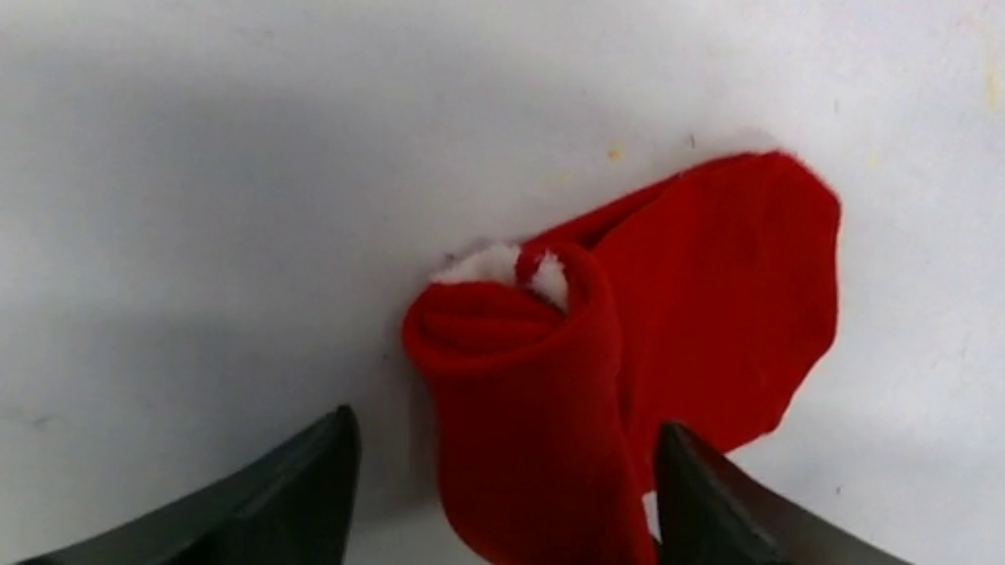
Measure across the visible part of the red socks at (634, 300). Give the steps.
Real span ≈ 10.3 cm
Edges: (488, 559), (714, 160)
Span in the image = √((714 − 488)² + (559 − 160)²) = 459 px
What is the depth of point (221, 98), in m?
0.123
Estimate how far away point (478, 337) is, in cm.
14.2
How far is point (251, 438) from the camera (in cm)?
14.5
